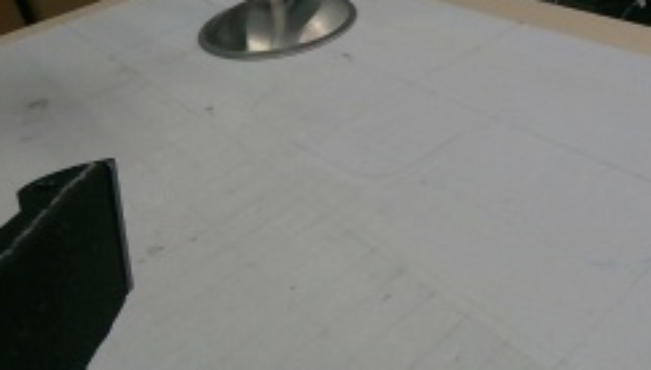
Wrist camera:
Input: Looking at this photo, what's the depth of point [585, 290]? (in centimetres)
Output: Around 24.8 cm.
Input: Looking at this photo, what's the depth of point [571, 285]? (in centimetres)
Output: Around 25.2 cm.
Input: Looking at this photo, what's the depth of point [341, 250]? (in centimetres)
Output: Around 29.0 cm.
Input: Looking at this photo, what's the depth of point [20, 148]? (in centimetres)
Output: Around 42.1 cm.
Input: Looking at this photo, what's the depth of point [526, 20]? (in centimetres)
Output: Around 47.7 cm.
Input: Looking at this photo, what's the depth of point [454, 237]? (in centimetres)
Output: Around 28.5 cm.
